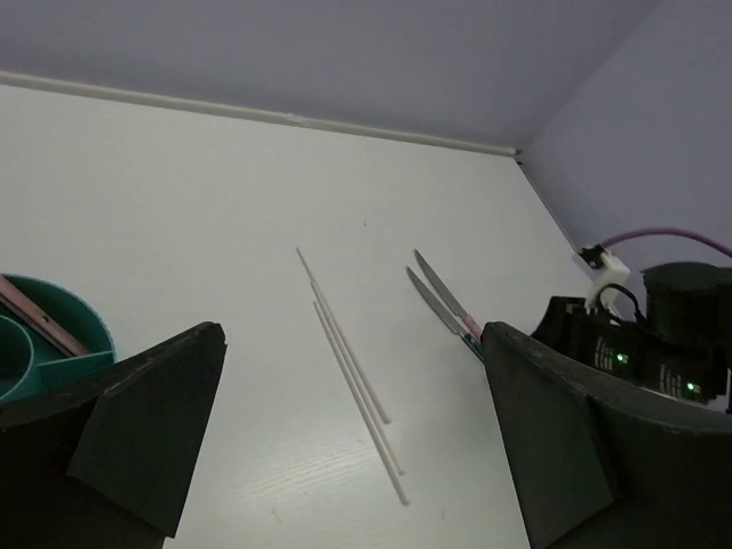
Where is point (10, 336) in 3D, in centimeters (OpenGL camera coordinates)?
(-21.4, -3.3, -26.4)

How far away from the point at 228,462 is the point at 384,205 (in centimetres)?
41.7

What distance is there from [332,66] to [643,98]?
1.831 feet

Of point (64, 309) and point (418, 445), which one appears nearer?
point (64, 309)

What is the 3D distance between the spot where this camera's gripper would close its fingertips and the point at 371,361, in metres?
0.358

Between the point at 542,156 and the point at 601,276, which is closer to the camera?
the point at 601,276

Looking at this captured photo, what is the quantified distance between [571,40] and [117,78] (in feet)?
2.379

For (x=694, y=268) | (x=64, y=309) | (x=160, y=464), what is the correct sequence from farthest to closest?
1. (x=694, y=268)
2. (x=64, y=309)
3. (x=160, y=464)

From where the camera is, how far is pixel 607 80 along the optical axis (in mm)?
839

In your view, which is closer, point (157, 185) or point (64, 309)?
point (64, 309)

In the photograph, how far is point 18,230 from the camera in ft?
1.340

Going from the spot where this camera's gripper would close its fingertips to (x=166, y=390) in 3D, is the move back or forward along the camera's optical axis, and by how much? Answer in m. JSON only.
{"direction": "back", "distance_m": 0.043}

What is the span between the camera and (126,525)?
9.0 centimetres

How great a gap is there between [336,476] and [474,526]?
6.04 inches

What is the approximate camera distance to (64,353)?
305 millimetres

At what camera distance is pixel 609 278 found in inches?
17.43

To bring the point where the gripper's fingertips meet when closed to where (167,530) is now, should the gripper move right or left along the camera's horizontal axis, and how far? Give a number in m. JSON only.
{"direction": "left", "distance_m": 0.043}

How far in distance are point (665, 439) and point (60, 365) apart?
321mm

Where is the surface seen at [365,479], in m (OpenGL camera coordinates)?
(-0.004, -0.188, -0.422)

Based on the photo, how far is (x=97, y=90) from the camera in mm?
557

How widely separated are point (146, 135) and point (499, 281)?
52.2cm

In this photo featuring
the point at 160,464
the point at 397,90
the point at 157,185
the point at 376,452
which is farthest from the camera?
the point at 397,90

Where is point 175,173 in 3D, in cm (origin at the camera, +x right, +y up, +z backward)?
(-23.0, 12.8, -52.8)

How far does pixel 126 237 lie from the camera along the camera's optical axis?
45.3 centimetres

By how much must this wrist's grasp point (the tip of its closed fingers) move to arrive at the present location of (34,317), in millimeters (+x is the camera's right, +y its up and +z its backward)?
(-216, -8, -144)

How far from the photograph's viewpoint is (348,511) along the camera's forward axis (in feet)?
1.308

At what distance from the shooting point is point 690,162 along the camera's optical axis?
2.413 feet
